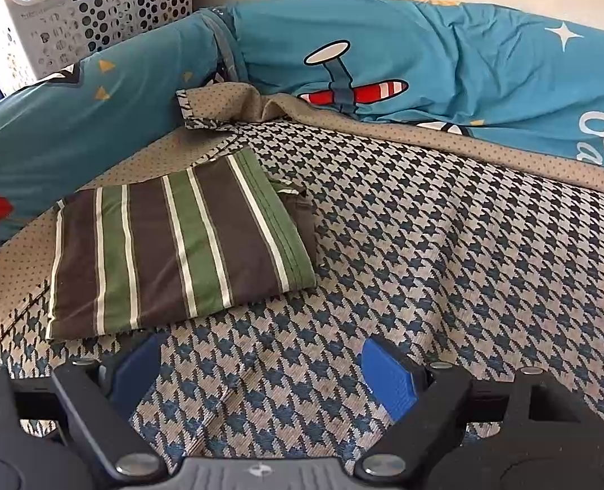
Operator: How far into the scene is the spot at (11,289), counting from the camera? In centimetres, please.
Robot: 35.4 cm
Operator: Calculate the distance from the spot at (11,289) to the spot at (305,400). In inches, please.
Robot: 12.4 in
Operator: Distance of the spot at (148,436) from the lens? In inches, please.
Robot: 10.0 in
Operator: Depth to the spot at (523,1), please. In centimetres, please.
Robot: 44.8 cm
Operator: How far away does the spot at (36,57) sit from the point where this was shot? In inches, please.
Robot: 17.8 in
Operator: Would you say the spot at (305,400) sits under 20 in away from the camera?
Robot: Yes
